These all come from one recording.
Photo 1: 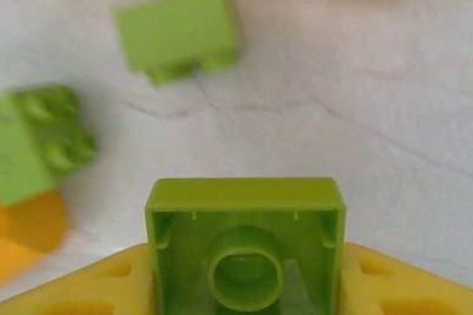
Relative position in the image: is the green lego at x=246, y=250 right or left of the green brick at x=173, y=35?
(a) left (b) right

b

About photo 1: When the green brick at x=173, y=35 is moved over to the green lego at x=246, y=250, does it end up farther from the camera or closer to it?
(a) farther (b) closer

b

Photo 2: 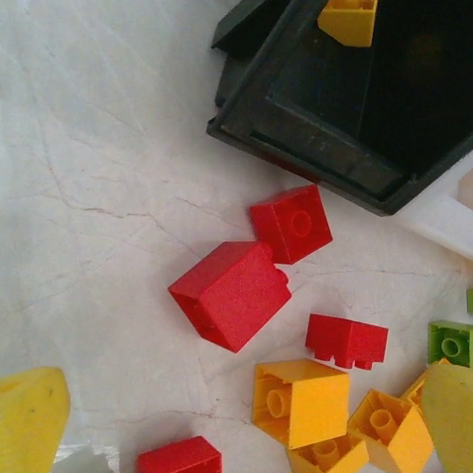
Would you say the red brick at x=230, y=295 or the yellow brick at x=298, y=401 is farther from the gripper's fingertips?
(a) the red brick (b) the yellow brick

b

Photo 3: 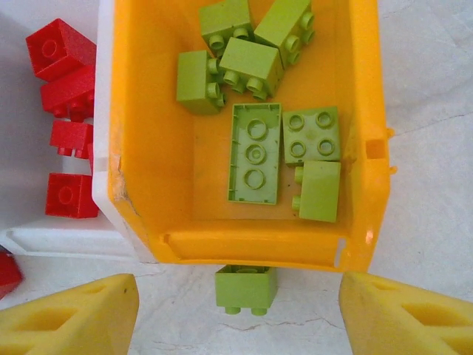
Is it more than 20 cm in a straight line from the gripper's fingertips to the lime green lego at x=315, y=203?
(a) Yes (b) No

b

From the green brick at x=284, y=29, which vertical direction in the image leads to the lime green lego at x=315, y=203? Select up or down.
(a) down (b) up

a

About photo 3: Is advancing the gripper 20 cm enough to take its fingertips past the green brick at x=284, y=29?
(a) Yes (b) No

a

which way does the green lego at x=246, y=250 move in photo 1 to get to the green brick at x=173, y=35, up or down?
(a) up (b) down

a

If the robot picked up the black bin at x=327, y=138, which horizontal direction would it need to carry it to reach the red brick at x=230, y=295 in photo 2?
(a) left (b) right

a

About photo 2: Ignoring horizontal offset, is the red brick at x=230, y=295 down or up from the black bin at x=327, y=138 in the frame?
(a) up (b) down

b

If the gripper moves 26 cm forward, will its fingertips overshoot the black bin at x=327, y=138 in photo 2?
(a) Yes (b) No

a

